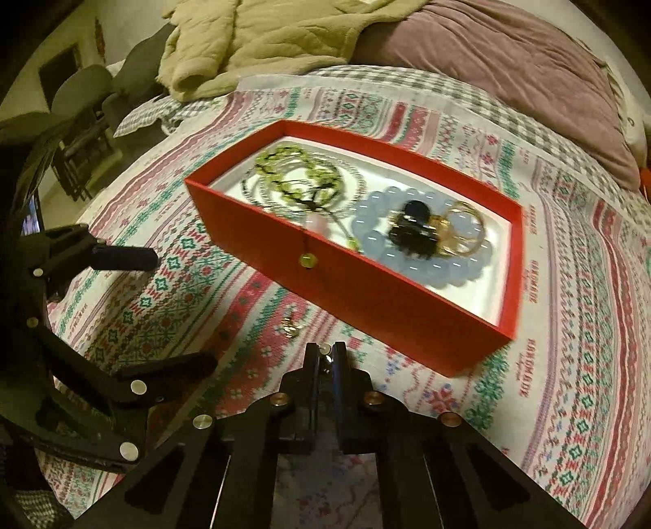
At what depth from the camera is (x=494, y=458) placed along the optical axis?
0.151 ft

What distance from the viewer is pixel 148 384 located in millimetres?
76

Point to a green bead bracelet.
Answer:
(293, 171)

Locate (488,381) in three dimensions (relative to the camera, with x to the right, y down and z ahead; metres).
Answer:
(0.088, 0.052, 0.109)

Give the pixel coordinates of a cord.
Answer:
(307, 259)

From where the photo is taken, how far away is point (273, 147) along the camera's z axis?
15.9cm

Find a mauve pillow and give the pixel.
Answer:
[488, 53]

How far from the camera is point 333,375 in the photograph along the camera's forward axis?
0.313 feet

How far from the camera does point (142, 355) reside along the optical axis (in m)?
0.121

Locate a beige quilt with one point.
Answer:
(265, 36)

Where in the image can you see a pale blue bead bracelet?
(378, 227)

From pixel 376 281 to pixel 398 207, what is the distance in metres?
0.057

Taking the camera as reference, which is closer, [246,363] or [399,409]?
[399,409]

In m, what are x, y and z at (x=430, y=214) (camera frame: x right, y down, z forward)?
(0.048, -0.034, 0.106)

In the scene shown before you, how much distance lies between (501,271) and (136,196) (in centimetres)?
36.7

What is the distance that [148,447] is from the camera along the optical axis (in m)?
0.091

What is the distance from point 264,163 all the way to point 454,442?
0.168 m

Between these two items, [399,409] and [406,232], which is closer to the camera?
[399,409]

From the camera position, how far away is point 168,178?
22.8 centimetres

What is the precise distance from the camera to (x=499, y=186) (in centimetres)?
18.9

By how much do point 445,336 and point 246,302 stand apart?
0.109 m

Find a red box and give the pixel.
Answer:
(366, 293)

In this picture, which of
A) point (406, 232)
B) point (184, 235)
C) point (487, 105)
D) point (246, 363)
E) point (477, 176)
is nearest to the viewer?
point (406, 232)
